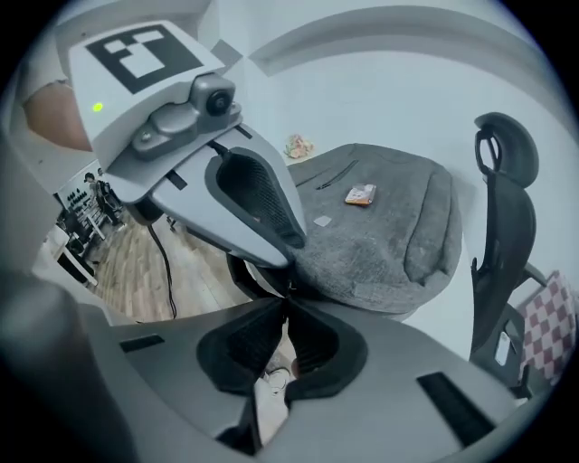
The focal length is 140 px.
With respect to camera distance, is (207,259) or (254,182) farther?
(207,259)

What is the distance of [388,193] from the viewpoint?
18.0 cm

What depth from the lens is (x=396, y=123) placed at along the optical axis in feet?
1.450

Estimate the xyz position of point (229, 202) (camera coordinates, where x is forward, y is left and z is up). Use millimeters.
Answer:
(99, 45, 21)

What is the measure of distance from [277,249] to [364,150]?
368 mm

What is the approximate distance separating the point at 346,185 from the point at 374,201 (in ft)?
0.216

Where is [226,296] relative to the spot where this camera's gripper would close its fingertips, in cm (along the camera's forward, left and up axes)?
(79.6, 45.2, -43.5)

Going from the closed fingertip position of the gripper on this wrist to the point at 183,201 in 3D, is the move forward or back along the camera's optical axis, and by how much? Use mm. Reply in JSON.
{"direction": "back", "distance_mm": 27}

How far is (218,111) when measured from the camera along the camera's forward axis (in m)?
0.082

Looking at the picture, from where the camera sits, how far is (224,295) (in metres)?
0.909

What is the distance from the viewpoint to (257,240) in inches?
4.17

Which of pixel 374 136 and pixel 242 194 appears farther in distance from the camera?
pixel 374 136

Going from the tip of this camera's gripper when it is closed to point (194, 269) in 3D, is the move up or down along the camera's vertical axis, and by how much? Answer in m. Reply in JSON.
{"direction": "down", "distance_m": 0.319}

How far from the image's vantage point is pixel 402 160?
234mm

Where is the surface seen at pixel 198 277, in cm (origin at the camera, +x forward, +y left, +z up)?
(105.1, 79.9, -41.8)

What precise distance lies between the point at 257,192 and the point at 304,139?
623mm

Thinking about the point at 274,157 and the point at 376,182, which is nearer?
the point at 274,157

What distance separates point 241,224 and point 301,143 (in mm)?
633

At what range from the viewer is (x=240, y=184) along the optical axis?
124 millimetres

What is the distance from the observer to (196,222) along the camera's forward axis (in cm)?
8.5

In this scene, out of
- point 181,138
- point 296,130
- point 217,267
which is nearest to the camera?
point 181,138

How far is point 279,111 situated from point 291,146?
20.64 inches

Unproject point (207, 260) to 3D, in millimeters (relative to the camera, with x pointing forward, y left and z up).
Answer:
(1149, 755, -287)

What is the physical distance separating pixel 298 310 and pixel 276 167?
116mm

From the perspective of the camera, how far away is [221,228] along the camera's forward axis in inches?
3.75

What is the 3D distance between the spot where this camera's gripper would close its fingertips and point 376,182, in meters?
0.234

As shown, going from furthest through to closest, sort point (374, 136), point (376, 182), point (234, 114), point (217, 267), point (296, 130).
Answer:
point (217, 267) → point (296, 130) → point (374, 136) → point (376, 182) → point (234, 114)
